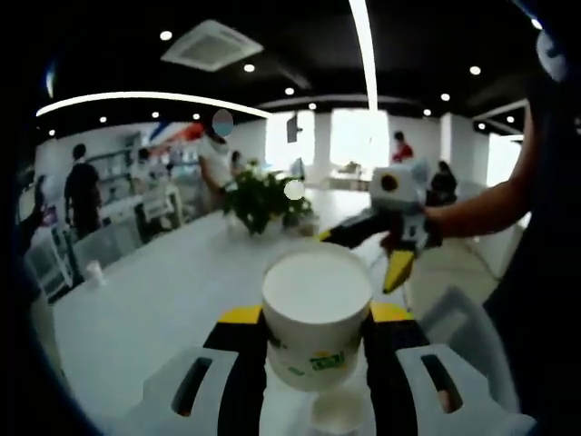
> What's the depth to the spot at pixel x=276, y=138?
5.395 metres
> How far back from the paper cup at x=316, y=327 is the spot at pixel x=176, y=308 along the optical axis?
0.342 metres
> Which of the spot at pixel x=383, y=95 and the spot at pixel x=279, y=118 is at the greater distance from the camera?
the spot at pixel x=279, y=118
> Tell me how far into the scene the spot at pixel x=320, y=375 sits, measured from the camera.
0.086 metres
> Depth estimate for the spot at pixel x=211, y=174, please.
1.310 metres
> What distance is there between the spot at pixel x=176, y=308 and the paper cup at x=316, y=327?
0.548 metres
